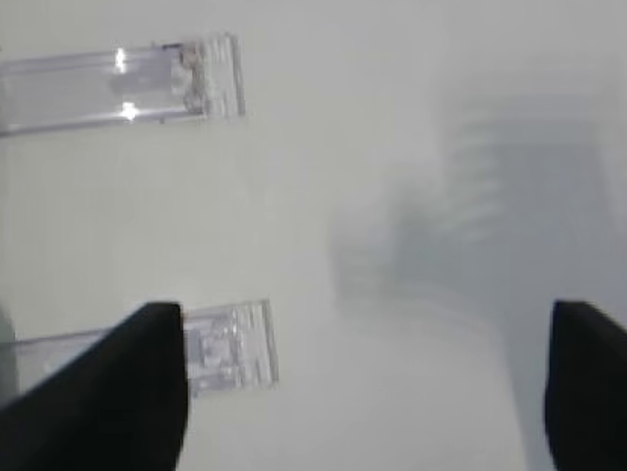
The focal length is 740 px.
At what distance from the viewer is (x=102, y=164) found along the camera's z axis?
13.52 inches

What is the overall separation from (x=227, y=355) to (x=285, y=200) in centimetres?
7.5

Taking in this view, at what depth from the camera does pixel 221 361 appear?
0.344 meters

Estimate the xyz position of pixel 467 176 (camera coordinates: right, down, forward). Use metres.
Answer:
(0.071, -0.027, 0.336)

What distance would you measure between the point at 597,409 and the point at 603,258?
25.4 centimetres

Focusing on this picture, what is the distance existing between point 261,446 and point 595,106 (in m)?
0.218

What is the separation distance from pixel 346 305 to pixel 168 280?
81 millimetres

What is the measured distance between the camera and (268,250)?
0.341 meters

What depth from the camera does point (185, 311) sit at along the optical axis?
344 mm

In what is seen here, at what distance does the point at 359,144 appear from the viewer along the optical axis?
337 millimetres

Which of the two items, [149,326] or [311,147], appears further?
[311,147]

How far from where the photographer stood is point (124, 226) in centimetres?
34.4

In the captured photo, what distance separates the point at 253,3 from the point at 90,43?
76 millimetres

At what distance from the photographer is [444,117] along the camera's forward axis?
0.335 metres

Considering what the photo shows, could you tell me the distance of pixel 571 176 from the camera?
333 millimetres

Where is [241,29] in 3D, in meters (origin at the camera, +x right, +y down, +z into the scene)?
(-0.033, -0.094, 0.338)

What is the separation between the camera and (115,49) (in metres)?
0.341

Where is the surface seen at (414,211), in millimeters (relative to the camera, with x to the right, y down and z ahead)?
(46, -11, 337)

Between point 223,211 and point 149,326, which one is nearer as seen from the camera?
point 149,326

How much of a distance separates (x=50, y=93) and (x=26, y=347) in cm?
11.5

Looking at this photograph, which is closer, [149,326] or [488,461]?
[149,326]
